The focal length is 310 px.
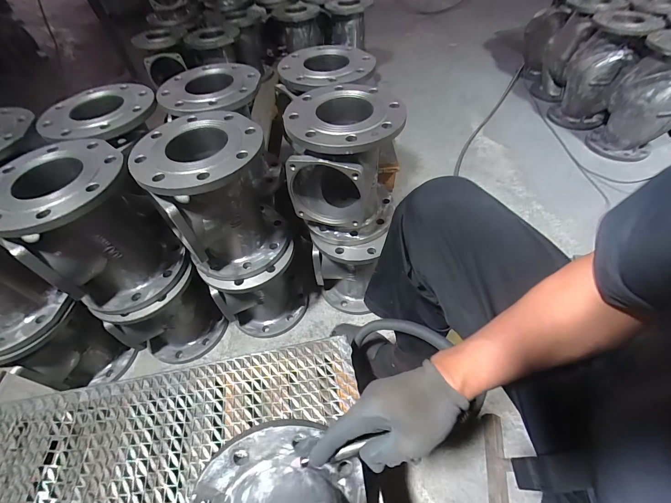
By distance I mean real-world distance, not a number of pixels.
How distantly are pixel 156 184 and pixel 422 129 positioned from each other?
1.20 metres

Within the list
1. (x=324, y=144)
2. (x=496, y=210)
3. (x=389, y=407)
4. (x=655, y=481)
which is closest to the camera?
(x=655, y=481)

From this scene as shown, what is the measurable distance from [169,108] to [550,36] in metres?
1.79

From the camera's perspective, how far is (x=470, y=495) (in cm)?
60.8

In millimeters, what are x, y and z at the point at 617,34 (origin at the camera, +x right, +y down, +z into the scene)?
(1016, -784, 1132)

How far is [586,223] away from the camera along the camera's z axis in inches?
39.12

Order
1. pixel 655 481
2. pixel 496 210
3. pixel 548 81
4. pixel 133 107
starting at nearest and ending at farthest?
1. pixel 655 481
2. pixel 496 210
3. pixel 133 107
4. pixel 548 81

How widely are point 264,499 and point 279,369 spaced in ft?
0.86

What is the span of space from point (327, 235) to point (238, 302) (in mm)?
270

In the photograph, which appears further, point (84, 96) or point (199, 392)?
point (84, 96)

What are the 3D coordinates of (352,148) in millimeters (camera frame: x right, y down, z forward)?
(27, -164, 500)

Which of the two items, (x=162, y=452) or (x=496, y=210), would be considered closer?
(x=496, y=210)

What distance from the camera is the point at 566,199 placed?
107.9 cm

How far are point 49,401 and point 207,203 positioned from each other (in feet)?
1.53

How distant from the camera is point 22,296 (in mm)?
587

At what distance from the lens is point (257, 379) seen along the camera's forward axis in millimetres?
576

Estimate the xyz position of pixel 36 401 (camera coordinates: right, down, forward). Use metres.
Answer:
(-0.544, 0.273, 0.572)

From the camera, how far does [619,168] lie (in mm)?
1184

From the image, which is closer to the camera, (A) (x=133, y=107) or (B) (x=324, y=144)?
(B) (x=324, y=144)

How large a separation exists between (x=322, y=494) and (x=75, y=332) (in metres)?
0.68

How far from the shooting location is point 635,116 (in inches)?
42.71

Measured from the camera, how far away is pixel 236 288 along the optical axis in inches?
25.43

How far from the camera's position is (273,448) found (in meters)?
0.37
